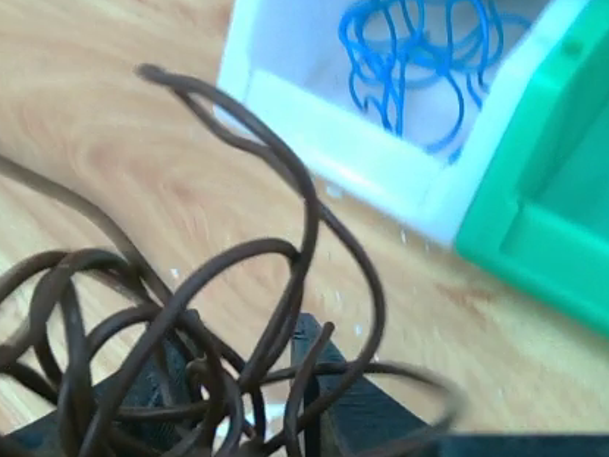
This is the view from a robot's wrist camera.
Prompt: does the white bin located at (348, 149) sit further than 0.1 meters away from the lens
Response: Yep.

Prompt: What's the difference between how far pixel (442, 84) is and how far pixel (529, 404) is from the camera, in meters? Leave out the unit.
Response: 0.070

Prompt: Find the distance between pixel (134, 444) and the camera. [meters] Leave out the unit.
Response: 0.074

